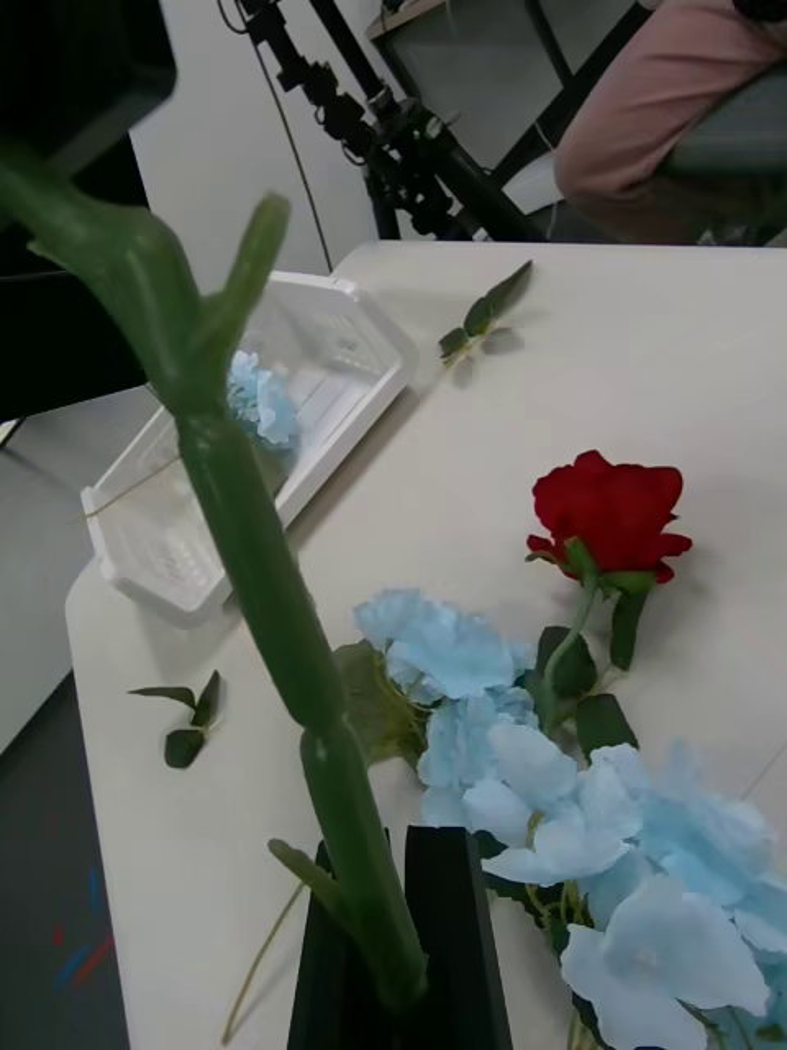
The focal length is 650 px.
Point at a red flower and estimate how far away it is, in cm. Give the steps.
Pixel: (623, 515)
Edges: (535, 501), (667, 523)
Size in the image = sqrt((667 - 535)**2 + (523 - 501)**2) = 134 px
Real size ~ 7.3 cm
Distance from the camera = focal length * real size / size in the image = 650 * 7.3 / 134 = 35.4 cm
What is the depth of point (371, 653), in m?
0.476
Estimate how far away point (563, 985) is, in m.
0.298
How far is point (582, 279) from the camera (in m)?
0.587
